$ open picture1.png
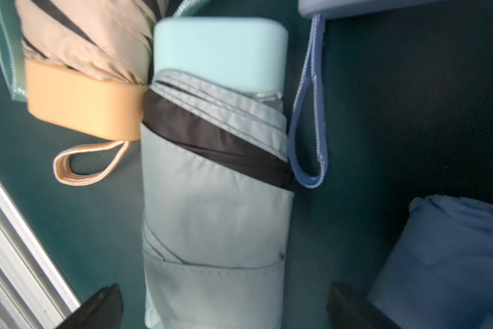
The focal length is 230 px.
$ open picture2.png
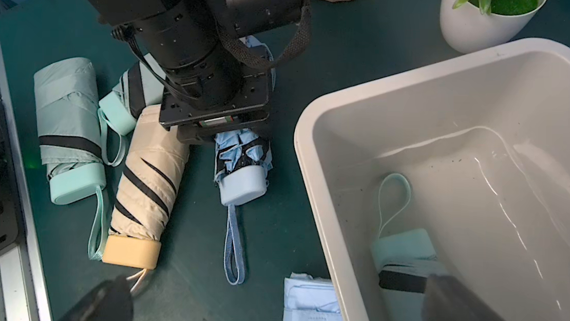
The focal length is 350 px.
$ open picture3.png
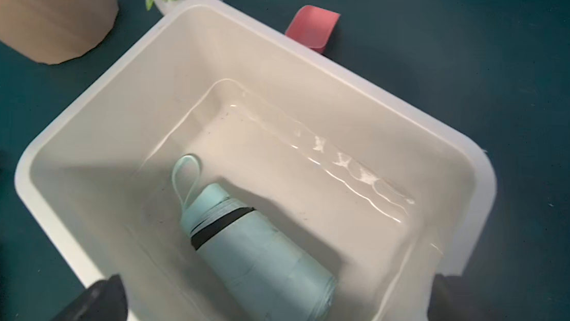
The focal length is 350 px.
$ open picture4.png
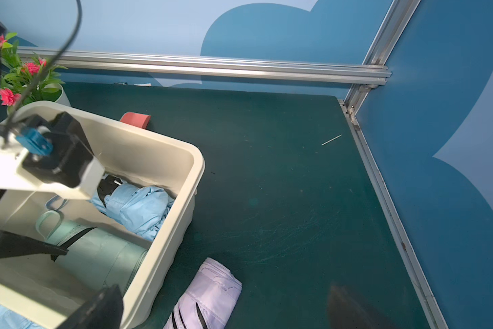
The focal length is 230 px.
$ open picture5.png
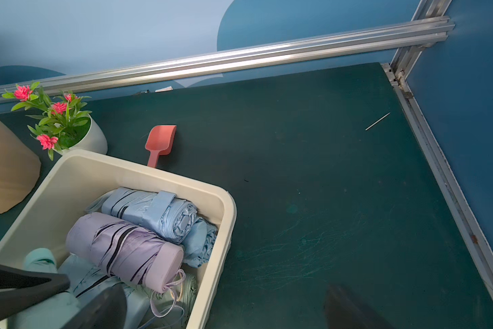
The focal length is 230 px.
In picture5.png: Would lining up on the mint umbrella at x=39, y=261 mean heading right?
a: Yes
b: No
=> b
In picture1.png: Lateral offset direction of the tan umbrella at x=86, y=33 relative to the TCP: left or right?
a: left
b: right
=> a
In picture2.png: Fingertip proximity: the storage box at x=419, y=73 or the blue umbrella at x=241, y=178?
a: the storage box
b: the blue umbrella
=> a
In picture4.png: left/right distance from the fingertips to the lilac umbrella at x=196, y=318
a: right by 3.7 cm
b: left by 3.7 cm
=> b
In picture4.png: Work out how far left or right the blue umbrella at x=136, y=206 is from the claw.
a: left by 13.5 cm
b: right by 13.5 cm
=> a
